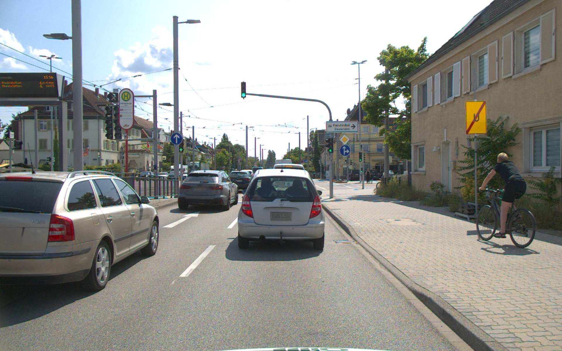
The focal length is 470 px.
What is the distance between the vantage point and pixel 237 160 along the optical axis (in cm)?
7336

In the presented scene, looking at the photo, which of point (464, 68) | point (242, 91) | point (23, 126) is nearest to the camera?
point (464, 68)

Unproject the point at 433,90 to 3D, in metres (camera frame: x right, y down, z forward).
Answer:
(6.86, -3.64, 21.91)

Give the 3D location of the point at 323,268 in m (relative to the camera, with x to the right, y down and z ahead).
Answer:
(0.60, 1.47, 7.60)

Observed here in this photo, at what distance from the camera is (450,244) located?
944 cm

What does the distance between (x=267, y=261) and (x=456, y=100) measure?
14.0 m

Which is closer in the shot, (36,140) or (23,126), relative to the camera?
(36,140)

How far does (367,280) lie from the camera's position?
6.78 meters

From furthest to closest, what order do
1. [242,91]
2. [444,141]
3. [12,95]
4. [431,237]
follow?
[242,91] > [444,141] > [12,95] > [431,237]

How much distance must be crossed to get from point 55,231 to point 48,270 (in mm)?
394

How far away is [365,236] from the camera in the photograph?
439 inches

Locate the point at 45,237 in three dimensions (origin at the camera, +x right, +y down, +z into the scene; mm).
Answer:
(-2505, 646, 4923)

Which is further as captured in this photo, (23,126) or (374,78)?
(23,126)

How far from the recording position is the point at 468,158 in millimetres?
18263

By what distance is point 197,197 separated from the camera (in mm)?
17053

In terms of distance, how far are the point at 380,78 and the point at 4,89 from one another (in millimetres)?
22067

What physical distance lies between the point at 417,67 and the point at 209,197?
14.0 meters

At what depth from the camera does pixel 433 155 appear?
870 inches

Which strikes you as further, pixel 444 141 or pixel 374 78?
pixel 374 78

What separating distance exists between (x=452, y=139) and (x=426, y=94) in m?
4.27

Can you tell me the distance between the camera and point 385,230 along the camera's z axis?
11.8 metres

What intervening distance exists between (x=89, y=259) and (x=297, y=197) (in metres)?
5.10

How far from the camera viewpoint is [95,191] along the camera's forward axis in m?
6.05
